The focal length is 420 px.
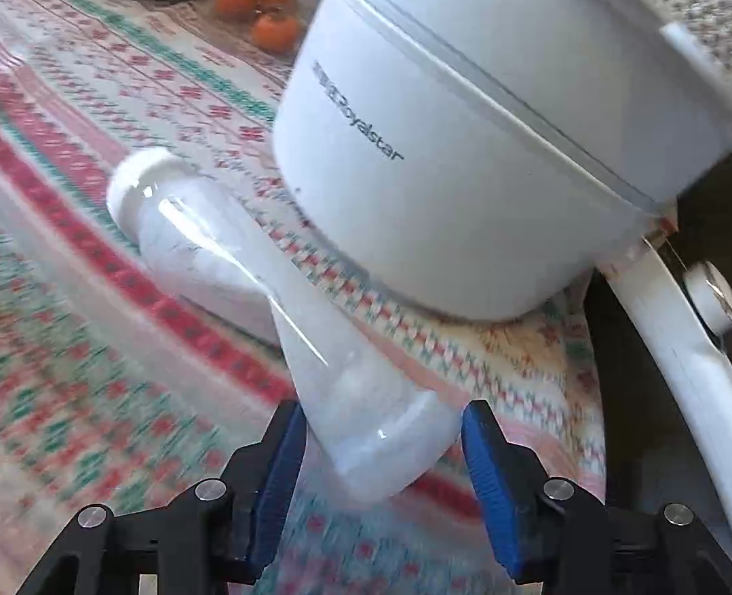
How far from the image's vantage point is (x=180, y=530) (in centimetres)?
6.3

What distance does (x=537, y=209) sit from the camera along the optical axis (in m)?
0.144

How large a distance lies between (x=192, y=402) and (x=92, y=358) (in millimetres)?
42

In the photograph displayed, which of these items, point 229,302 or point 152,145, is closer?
point 229,302

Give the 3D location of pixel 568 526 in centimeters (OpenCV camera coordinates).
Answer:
(3.7, 4.3, 6.2)

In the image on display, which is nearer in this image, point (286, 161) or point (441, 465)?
point (441, 465)

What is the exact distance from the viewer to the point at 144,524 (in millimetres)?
66

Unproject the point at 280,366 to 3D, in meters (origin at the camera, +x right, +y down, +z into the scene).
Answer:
(-0.034, 0.027, 0.163)

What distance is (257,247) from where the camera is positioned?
0.136 m

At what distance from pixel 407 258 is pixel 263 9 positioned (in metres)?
0.265

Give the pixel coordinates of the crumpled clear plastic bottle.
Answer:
(281, 296)

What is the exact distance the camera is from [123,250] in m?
0.158

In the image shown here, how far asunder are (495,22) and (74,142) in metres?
0.204

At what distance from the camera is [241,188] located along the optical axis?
8.09 inches

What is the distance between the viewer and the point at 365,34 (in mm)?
135

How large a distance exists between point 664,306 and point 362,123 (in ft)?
0.504

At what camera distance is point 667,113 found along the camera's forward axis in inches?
3.91

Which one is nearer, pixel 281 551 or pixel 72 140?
pixel 281 551
